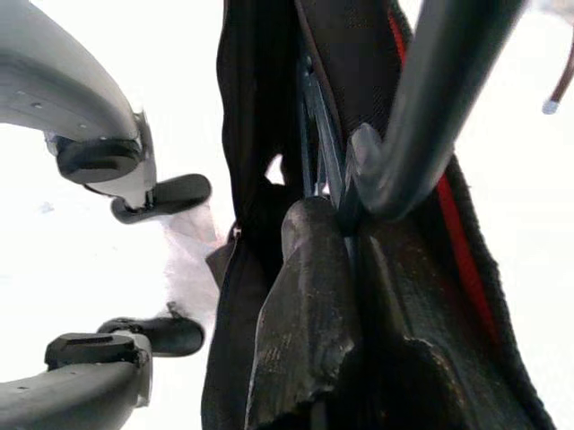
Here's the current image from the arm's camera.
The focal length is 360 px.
The z-distance from the camera to the spot at (137,222) is 663 millimeters.
The picture puts the spot at (134,305) at a depth of 677 millimeters.
The camera's distance to the spot at (162,258) comes out to 700 millimeters.
From the lens, the spot at (125,374) is about 363 millimeters away.
Ranking the spot at (37,321) and the spot at (494,28) by depth, the farther comes out as the spot at (37,321).
The straight-line distance between the spot at (125,374) and the spot at (37,321) is 408 millimeters.
